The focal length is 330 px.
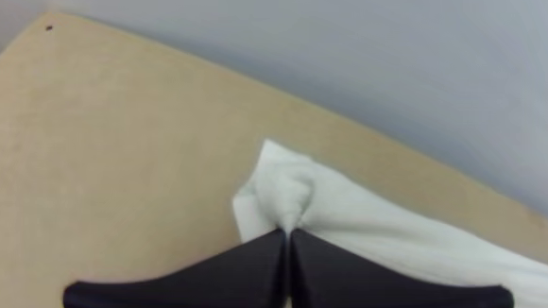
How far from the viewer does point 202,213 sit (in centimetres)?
19.2

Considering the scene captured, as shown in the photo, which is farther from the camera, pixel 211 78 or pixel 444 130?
pixel 444 130

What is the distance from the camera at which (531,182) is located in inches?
12.48

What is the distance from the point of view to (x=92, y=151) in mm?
189

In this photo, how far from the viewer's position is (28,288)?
0.433 feet

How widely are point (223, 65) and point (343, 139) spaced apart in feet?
0.394

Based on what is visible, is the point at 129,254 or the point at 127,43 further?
the point at 127,43

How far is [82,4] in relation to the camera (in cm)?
23.7

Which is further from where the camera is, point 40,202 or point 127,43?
point 127,43

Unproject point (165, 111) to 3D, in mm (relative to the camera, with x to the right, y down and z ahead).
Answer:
(-77, -31, 223)

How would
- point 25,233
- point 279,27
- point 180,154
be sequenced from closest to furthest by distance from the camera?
point 25,233 < point 180,154 < point 279,27

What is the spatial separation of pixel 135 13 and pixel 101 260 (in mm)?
199

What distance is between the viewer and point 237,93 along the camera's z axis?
0.252 metres

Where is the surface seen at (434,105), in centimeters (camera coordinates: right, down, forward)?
(14.5, -4.4, 26.8)

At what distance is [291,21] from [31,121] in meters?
0.206

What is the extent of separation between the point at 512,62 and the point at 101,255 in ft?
1.082

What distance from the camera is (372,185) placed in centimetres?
24.4

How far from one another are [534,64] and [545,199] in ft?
0.819

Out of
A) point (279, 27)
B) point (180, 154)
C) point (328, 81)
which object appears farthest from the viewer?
point (328, 81)

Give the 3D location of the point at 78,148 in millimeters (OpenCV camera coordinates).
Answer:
(-128, -3, 186)

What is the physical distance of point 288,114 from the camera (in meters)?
0.256

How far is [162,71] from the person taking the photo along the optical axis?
0.791 ft

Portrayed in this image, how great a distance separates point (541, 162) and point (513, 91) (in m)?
0.132
